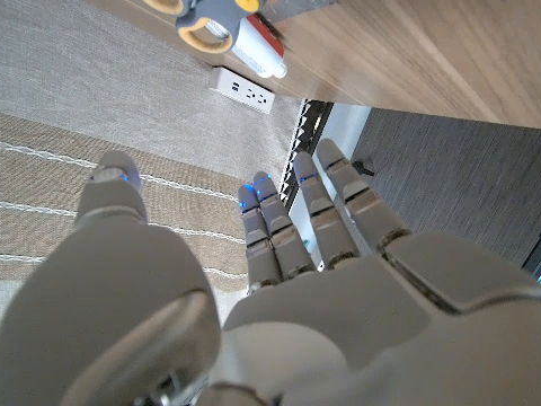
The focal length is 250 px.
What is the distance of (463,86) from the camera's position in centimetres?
20.7

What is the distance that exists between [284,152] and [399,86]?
0.464 meters

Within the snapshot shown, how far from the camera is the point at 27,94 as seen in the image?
1.483 feet

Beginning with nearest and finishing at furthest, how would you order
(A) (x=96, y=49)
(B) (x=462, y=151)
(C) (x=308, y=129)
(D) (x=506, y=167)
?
(A) (x=96, y=49) < (C) (x=308, y=129) < (D) (x=506, y=167) < (B) (x=462, y=151)

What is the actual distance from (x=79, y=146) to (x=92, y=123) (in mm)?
50

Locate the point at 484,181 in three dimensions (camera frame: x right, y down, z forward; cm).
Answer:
(94.3, -8.8, 111.3)

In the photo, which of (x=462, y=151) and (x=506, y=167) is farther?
(x=462, y=151)

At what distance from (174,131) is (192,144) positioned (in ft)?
0.157

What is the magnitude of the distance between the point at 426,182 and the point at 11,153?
1520 millimetres

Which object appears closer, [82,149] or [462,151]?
[82,149]

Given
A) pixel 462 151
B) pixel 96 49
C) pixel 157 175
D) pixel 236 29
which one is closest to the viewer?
pixel 236 29

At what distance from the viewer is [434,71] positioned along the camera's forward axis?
0.202 metres

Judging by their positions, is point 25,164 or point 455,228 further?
point 455,228

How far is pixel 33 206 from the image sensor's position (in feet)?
1.663

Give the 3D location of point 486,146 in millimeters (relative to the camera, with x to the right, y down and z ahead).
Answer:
(944, -228, 1105)

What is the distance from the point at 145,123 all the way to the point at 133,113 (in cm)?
2.8

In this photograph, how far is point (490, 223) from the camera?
1097mm

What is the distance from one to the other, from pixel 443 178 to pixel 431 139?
0.193 metres

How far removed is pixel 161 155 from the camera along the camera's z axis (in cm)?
57.9

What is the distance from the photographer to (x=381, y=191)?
1456 mm

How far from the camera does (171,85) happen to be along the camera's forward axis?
1.792 feet

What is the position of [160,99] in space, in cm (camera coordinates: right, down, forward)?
(-23.7, -20.4, 54.4)

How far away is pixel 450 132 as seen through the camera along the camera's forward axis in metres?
1.206
